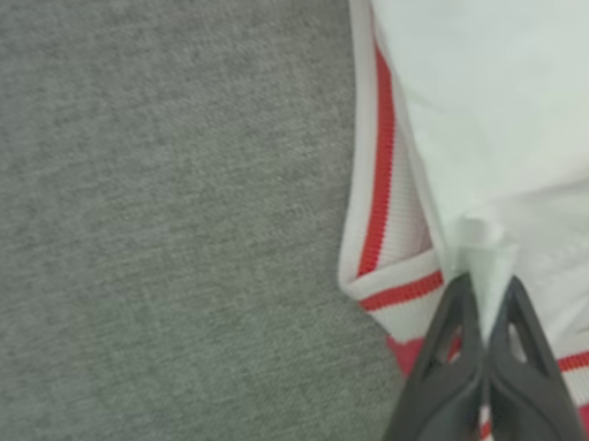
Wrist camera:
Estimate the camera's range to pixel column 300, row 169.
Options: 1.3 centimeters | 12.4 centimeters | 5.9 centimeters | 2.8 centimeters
12.4 centimeters

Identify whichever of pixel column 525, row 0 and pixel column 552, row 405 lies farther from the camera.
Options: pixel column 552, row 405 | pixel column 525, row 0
pixel column 525, row 0

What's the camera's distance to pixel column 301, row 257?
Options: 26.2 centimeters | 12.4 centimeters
12.4 centimeters

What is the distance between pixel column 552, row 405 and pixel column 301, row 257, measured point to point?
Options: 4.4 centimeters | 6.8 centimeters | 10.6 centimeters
6.8 centimeters

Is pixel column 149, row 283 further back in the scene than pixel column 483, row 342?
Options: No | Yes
Yes

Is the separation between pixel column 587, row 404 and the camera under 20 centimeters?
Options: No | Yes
Yes

